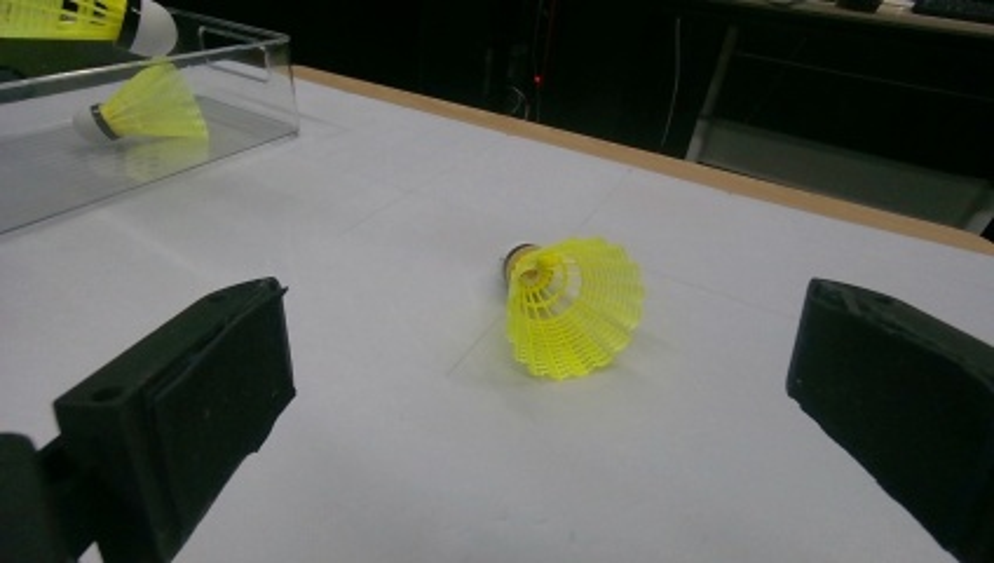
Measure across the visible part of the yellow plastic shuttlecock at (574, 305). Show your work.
Actual size ~ 6.1 cm
Endpoints: (572, 240), (578, 376)
Size in pixels = sqrt((578 - 572)**2 + (376 - 240)**2) = 136 px
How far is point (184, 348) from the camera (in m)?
0.062
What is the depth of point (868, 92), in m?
1.279
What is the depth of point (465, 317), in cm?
25.5
